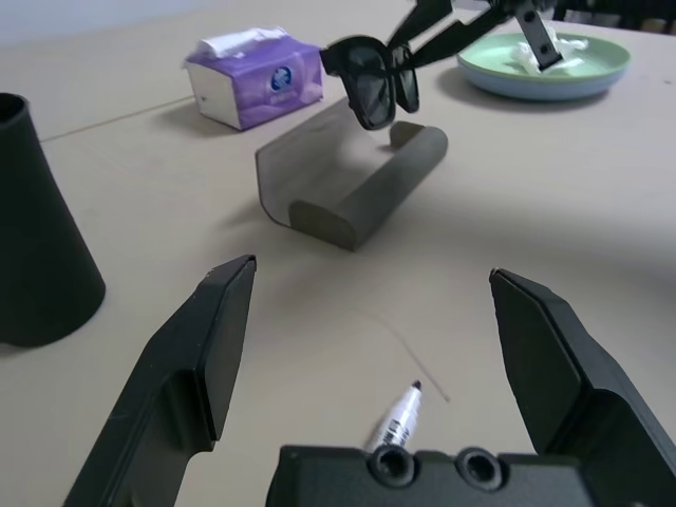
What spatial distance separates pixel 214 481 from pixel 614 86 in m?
0.578

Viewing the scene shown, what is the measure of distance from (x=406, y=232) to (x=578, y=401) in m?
0.232

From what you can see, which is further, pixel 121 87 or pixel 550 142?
pixel 121 87

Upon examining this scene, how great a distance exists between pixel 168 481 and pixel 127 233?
0.285 metres

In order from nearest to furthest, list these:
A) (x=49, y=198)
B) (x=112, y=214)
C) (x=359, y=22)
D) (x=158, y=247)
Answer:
(x=49, y=198), (x=158, y=247), (x=112, y=214), (x=359, y=22)

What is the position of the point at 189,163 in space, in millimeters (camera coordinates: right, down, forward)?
(-144, -90, 404)

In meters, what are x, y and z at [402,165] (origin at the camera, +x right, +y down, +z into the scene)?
(0.052, -0.072, 0.330)

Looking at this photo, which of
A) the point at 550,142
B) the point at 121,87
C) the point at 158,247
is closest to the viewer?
the point at 158,247

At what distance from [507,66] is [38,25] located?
0.974 metres

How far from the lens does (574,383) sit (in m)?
0.080

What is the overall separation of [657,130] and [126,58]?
771 millimetres

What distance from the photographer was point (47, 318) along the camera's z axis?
23.2cm

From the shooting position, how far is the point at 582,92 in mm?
445

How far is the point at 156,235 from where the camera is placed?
320 mm

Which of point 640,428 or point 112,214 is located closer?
point 640,428

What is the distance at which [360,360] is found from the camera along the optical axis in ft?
0.742

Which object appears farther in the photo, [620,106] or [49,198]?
[620,106]

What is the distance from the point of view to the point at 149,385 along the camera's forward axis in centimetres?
7.4

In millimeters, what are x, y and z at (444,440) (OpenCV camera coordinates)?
(49, 85, 190)

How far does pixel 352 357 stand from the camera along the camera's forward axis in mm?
228

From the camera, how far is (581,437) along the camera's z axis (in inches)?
3.24

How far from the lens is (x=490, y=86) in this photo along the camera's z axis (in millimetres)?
471

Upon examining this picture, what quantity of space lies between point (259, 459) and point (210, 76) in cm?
39.0
